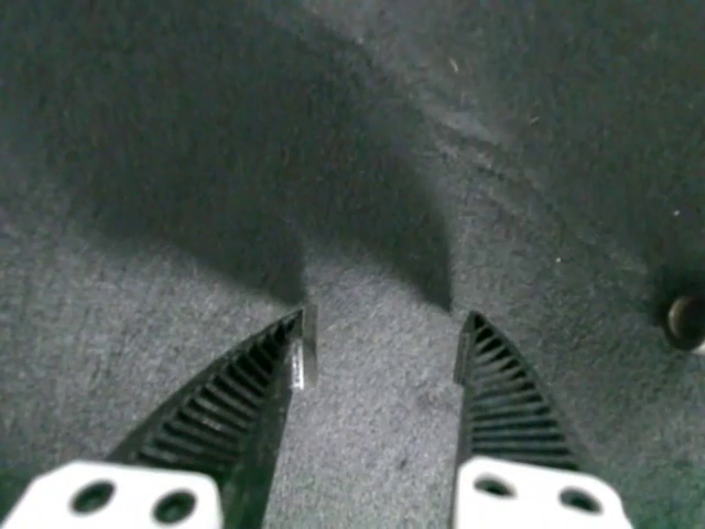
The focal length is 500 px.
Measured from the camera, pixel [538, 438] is 9.1 centimeters away.
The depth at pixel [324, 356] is 14.0 centimeters.
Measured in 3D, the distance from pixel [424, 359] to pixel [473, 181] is 5.1 centimeters.
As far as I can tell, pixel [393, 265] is 13.6 centimeters from the camera.
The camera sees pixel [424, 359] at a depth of 14.1 centimeters.
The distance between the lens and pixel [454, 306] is 13.9 centimeters.
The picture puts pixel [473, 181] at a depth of 13.3 centimeters.
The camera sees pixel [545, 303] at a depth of 14.0 centimeters.
